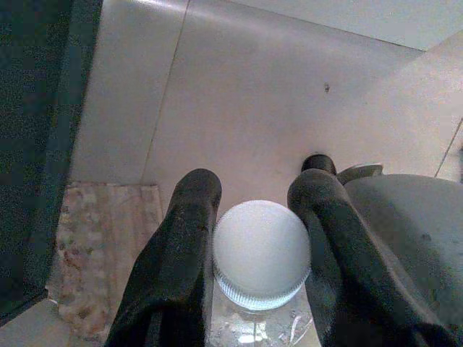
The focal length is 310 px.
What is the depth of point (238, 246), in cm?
7.8
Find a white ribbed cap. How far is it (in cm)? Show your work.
Pixel: (262, 253)
Edges: (257, 200), (266, 310)
Apparent size = √((266 - 257)² + (310 - 200)²) = 110 px
Physical size ≈ 2.8 cm
Depth = focal length · physical size / apparent size = 310 · 2.8 / 110 = 7.9 cm
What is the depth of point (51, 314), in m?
0.707
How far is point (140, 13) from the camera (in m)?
0.640
